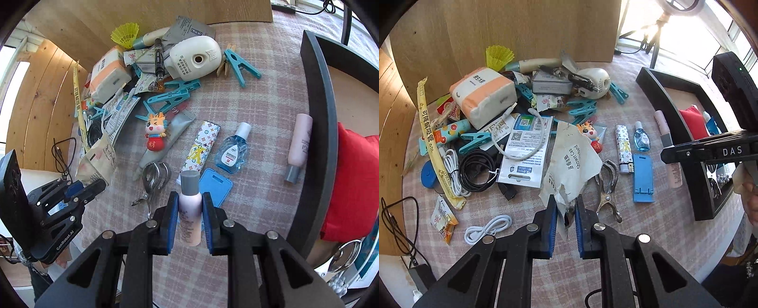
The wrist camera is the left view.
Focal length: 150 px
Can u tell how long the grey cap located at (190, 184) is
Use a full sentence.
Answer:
Based on the photo, the length of the grey cap located at (190, 184) is estimated at 19mm.
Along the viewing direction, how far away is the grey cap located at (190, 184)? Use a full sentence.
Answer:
Measured from the camera, the grey cap located at (190, 184) is 104mm away.
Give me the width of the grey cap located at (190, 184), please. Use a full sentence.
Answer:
The real-world width of the grey cap located at (190, 184) is close to 13mm.
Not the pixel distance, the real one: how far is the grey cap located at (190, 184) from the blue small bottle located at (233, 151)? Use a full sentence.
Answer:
The direct distance between the grey cap located at (190, 184) and the blue small bottle located at (233, 151) works out to 56mm.
